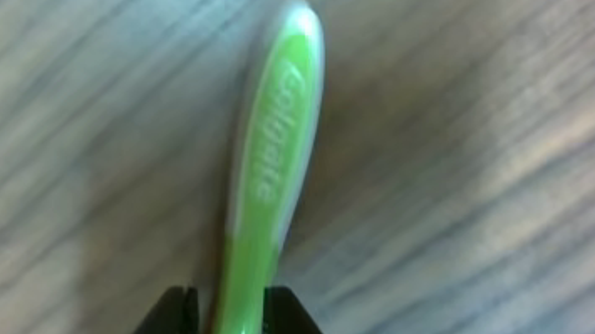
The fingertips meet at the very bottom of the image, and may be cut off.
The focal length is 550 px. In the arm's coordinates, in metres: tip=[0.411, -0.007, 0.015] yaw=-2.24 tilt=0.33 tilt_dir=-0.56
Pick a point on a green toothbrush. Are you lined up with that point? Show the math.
Green toothbrush: at (279, 120)
Spot straight below the gripper: (223, 273)
Error right in the image ≈ 0.012 m
Error up in the image ≈ 0.034 m
Image right, in the arm's axes = (cos(yaw), sin(yaw)) = (cos(-2.24), sin(-2.24)) = (-0.620, -0.784)
Image up, in the arm's axes = (-sin(yaw), cos(yaw)) = (0.784, -0.620)
Move = error right × image right + error up × image up = 0.012 × (-0.620, -0.784) + 0.034 × (0.784, -0.620) = (0.019, -0.030) m
Target = tip + move = (0.411, -0.007) + (0.019, -0.030) = (0.430, -0.037) m
Distance to move = √(0.019² + (-0.030)²) = 0.036 m
Lined up (within 0.02 m)? 0.036 ≥ 0.02, so no
